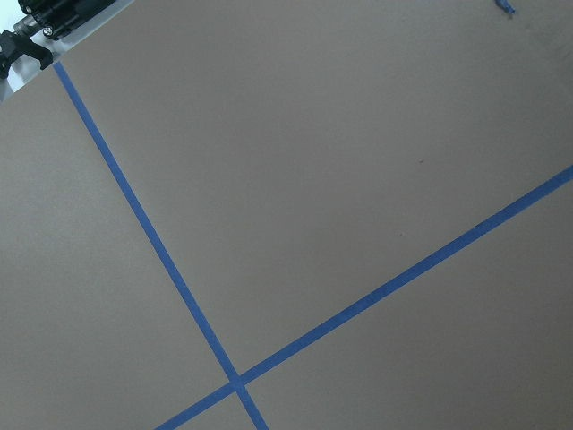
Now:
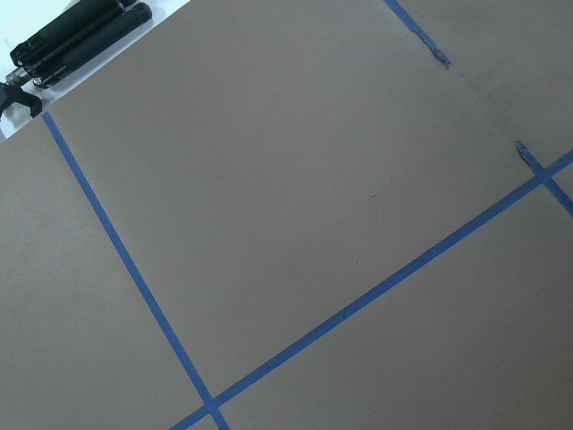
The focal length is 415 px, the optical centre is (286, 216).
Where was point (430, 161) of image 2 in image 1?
[487, 123]
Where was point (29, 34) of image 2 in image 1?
out of view
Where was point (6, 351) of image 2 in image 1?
[18, 319]
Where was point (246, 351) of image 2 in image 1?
[276, 327]
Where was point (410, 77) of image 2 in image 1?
[467, 27]
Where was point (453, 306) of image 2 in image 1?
[507, 285]
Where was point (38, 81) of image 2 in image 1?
[49, 31]
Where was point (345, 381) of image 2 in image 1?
[383, 362]
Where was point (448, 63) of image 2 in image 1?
[511, 12]
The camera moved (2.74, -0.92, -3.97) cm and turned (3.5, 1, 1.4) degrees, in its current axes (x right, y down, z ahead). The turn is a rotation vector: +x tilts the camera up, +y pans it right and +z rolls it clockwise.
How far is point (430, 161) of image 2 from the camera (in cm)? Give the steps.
In image 1: (487, 123)
Lens distortion: small
Without the rotation = (487, 123) rotated by (-3.5, -1, -1.4) degrees = (474, 145)
Disparity in x = 474 - 430 = 44 px
Pixels from centre = 474 - 286 = 188 px
Depth = (focal length * move right - pixels from centre * move ahead) / disparity = (415 * 2.74 - 188 * (-3.97)) / 44 = (1137.1 - (-746.36)) / 44 = 1883.46 / 44 = 42.8 cm
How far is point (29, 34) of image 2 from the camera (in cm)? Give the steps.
In image 1: out of view, so can't triangulate
Depth ~ 63.8 cm
